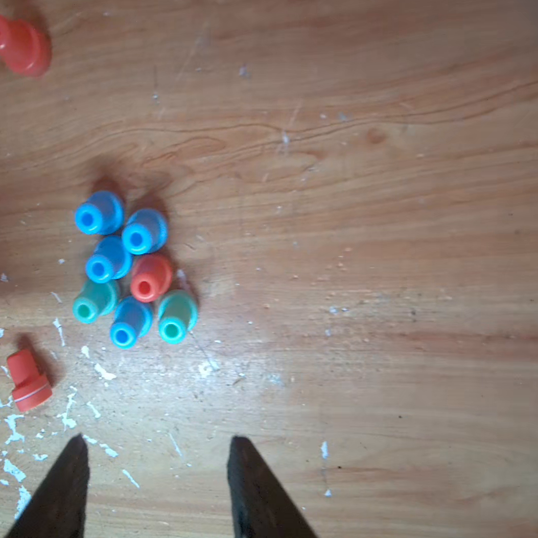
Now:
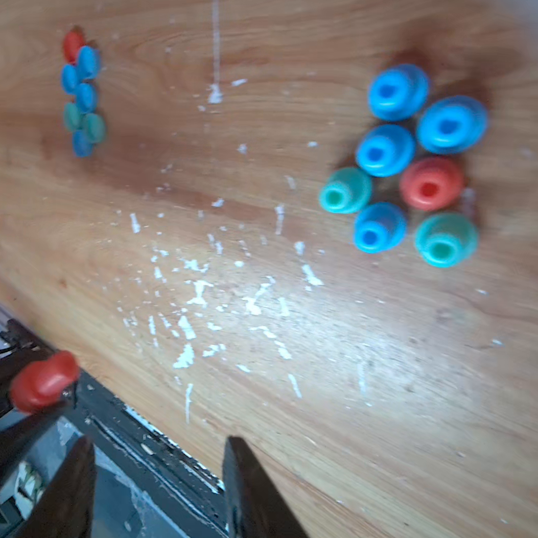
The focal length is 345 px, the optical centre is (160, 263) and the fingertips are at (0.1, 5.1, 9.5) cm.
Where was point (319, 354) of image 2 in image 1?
[137, 439]
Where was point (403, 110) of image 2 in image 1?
[110, 227]
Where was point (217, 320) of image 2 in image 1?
[41, 448]
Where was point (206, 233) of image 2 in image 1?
out of view
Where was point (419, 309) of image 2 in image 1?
[189, 370]
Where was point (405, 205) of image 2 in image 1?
[138, 300]
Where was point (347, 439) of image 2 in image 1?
[188, 505]
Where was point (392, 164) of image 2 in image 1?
[115, 271]
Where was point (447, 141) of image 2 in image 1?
[140, 249]
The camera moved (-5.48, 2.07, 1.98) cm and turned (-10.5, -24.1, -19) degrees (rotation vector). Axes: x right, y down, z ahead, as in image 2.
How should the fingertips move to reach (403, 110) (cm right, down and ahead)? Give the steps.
Same point in image 1: (110, 227)
Lens distortion: small
With the camera's turn undone = (110, 227) rotated by (10.5, 24.1, 19) degrees = (284, 168)
Shift in x = 284 − 403 = -119 px
Pixels from centre = 284 − 160 = 124 px
Depth = (focal length × move right − pixels from centre × move ahead) / shift = (345 × (-5.48) − 124 × 1.98) / (-119) = (-1890.6 − 245.52) / (-119) = -2136.12 / (-119) = 18.0 cm
Right of the camera ≈ 12.8 cm
Down from the camera ≈ -7.4 cm
Offset = (right, down, depth) − fingertips = (12.8, -7.4, 18.0) − (0.1, 5.1, 9.5) = (12.7, -12.5, 8.5) cm
Between the fingers? no
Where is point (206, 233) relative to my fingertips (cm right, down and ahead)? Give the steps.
Same point in image 1: out of view, so can't triangulate
Depth by eye ≈ 29.8 cm
Right of the camera ≈ 4.0 cm
Down from the camera ≈ -2.4 cm
Offset = (right, down, depth) − fingertips = (4.0, -2.4, 29.8) − (0.1, 5.1, 9.5) = (3.9, -7.5, 20.3) cm
Between the fingers? no
